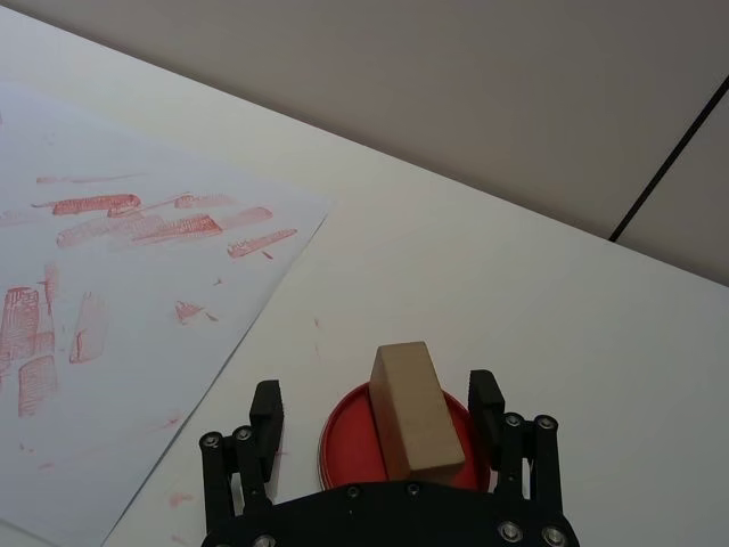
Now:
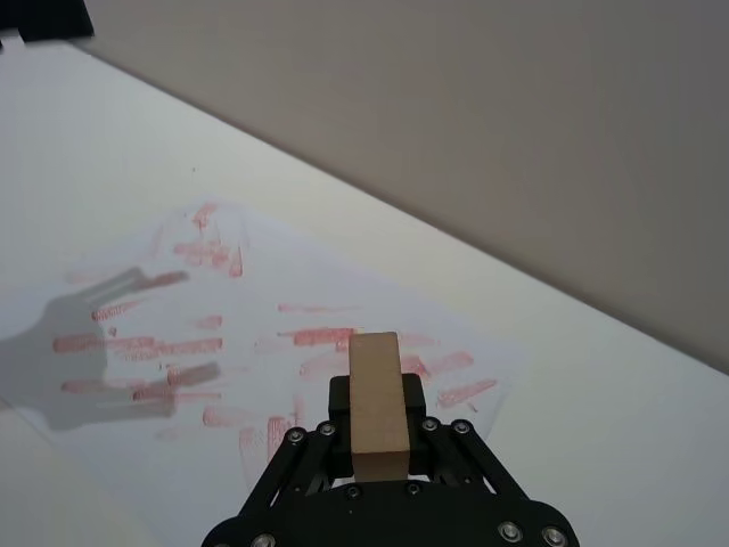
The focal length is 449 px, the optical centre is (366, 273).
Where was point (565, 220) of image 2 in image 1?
[371, 72]
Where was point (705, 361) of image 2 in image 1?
[514, 201]
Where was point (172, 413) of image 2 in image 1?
out of view
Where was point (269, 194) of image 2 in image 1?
[33, 69]
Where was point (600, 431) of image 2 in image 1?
[405, 264]
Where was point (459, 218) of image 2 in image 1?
[271, 89]
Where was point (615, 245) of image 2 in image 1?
[420, 92]
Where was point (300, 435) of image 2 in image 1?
on the gripper
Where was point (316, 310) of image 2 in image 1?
[85, 179]
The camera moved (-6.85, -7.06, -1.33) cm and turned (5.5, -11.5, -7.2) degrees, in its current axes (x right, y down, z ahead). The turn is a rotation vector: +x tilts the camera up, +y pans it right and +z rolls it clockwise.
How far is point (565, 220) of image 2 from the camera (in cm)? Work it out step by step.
Match in image 1: (371, 72)
Lens distortion: small
Without the rotation = (371, 72) rotated by (-5.5, 11.5, 7.2) degrees = (483, 125)
Disparity in y = 125 - 220 = -95 px
Pixels from centre = 125 - 273 = -148 px
Depth = (focal length * move down - pixels from centre * move ahead) / disparity = (449 * (-7.06) - (-148) * (-1.33)) / (-95) = (-3169.94 - 196.84) / (-95) = -3366.78 / (-95) = 35.4 cm
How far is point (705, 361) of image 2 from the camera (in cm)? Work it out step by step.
Match in image 1: (514, 201)
Lens distortion: small
Without the rotation = (514, 201) rotated by (-5.5, 11.5, 7.2) degrees = (626, 267)
Disparity in y = 267 - 361 = -94 px
Pixels from centre = 267 - 273 = -6 px
Depth = (focal length * move down - pixels from centre * move ahead) / disparity = (449 * (-7.06) - (-6) * (-1.33)) / (-94) = (-3169.94 - 7.98) / (-94) = -3177.92 / (-94) = 33.8 cm
